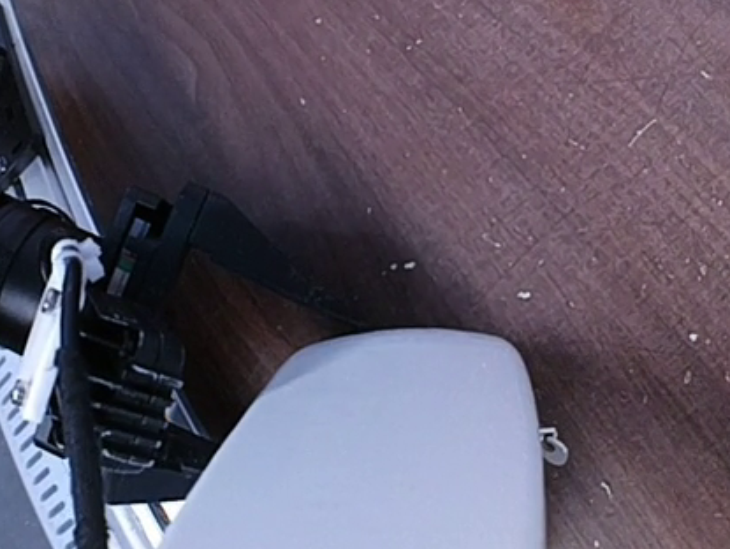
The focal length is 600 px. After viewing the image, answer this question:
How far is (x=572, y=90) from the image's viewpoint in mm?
247

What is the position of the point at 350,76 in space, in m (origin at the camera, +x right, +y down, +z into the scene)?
(-0.007, -0.097, 0.284)

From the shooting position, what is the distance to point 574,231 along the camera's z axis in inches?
9.32

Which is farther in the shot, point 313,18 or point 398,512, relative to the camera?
point 313,18

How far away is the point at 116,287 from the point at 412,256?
0.124 metres

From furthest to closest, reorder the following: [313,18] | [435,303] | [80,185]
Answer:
[80,185] → [313,18] → [435,303]

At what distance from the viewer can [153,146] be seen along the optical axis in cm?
31.6

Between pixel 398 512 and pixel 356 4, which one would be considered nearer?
pixel 398 512

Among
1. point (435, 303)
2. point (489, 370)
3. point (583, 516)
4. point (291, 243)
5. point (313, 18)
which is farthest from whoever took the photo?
point (313, 18)

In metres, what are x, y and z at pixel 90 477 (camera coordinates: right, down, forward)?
(-0.058, 0.043, 0.112)

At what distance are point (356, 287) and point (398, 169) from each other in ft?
0.185

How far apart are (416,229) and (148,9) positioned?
237 mm

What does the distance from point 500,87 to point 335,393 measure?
0.599 feet

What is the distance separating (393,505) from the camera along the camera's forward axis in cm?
8.4

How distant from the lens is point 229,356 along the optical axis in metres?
0.276

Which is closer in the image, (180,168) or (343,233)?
(343,233)

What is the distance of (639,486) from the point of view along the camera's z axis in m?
0.209

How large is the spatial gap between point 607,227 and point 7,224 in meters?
0.236

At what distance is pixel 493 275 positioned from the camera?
24.4 centimetres

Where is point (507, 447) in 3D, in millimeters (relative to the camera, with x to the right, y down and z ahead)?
(25, 31, 101)

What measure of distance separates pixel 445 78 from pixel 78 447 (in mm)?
223

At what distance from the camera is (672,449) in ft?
0.681

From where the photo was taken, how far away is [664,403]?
0.696 feet
